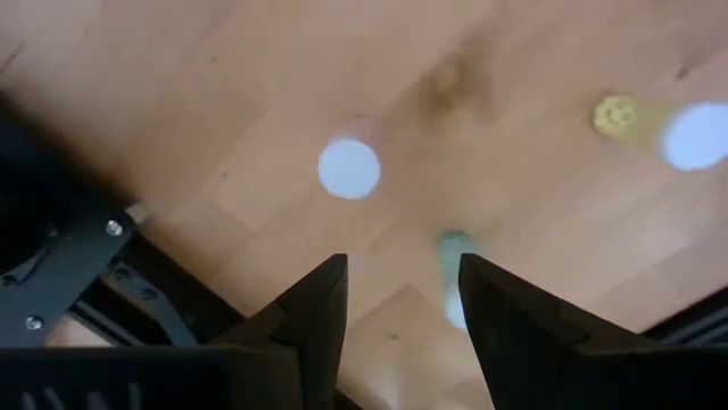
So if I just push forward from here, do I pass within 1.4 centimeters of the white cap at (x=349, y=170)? no
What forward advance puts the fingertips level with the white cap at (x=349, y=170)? about 0.056 meters
